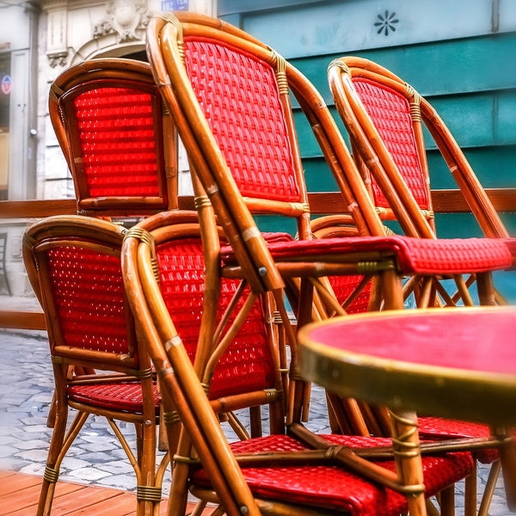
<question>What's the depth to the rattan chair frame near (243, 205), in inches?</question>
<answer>76in</answer>
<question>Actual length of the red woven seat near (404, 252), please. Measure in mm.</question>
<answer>451mm</answer>
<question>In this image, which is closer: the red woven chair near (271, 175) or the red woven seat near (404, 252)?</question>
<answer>The red woven seat</answer>
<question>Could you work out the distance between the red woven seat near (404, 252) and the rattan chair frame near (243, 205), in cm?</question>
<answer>29cm</answer>
